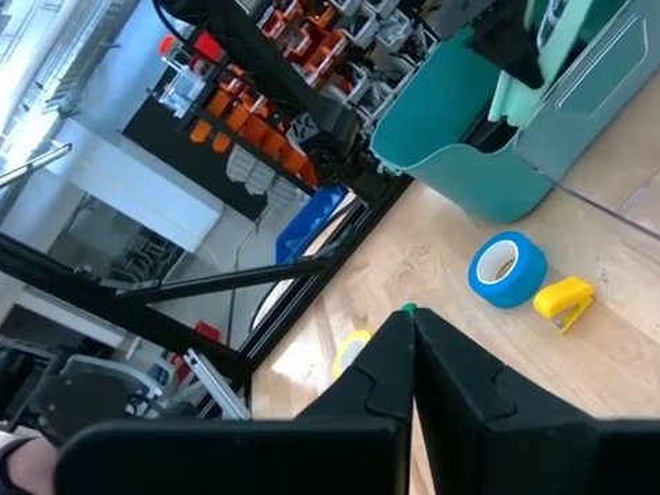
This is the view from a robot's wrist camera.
How far is the surface at column 33, row 153 from me, looking through this camera? No need to be exact. Use a full sentence.
=> Seen from the camera, the surface at column 33, row 153 lies at a depth of 444 cm.
How far is the surface at column 476, row 323 from me, looking through this camera? No need to be exact. Use a full sentence.
=> Seen from the camera, the surface at column 476, row 323 lies at a depth of 38 cm.
How far is the surface at column 0, row 238 from me, looking through this camera? No need to be exact. Use a full sentence.
=> Seen from the camera, the surface at column 0, row 238 lies at a depth of 60 cm.
How far is the surface at column 407, row 334 from me, looking through this camera? No need to be exact. Use a full sentence.
=> Seen from the camera, the surface at column 407, row 334 lies at a depth of 9 cm.
How far is the surface at column 252, row 61 from me, looking through this camera? No need to be exact. Use a full sentence.
=> Seen from the camera, the surface at column 252, row 61 lies at a depth of 54 cm.
